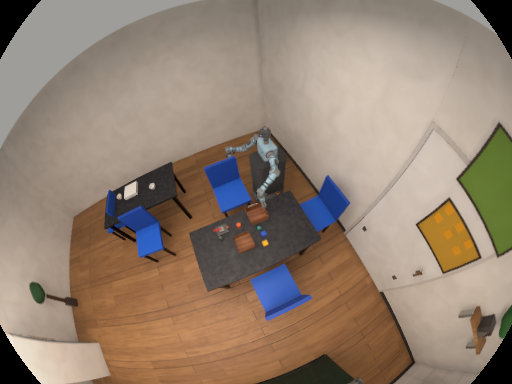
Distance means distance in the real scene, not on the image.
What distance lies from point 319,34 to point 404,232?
226.5 cm

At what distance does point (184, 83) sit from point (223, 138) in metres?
1.56

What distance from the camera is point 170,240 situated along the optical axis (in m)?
2.59

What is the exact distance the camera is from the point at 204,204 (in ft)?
9.63

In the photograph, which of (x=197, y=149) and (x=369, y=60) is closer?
(x=369, y=60)

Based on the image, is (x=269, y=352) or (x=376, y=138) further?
(x=269, y=352)

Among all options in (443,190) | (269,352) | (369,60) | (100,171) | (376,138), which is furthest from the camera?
(100,171)

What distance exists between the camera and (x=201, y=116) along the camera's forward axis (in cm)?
305.8

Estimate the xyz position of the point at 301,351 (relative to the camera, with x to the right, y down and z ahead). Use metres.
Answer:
(0.607, 2.127, 1.566)

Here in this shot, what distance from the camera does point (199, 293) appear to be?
6.935 feet

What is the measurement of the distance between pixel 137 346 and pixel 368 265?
12.699ft

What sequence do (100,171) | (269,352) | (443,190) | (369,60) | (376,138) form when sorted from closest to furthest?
(443,190)
(369,60)
(376,138)
(269,352)
(100,171)

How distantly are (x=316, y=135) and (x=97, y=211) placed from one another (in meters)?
4.97

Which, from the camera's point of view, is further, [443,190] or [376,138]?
[376,138]

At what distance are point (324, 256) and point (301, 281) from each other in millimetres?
505

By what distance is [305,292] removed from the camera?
80.65 inches

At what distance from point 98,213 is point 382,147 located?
5359mm

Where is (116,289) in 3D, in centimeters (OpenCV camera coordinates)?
(-250.7, 175.2, 205.3)

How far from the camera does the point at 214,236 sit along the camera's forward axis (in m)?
1.81

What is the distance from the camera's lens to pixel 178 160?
3.61 m

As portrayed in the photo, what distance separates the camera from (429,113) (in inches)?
27.70

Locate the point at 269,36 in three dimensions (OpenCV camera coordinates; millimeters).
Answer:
(214, -2467, 1972)

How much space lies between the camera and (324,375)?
100.9 cm
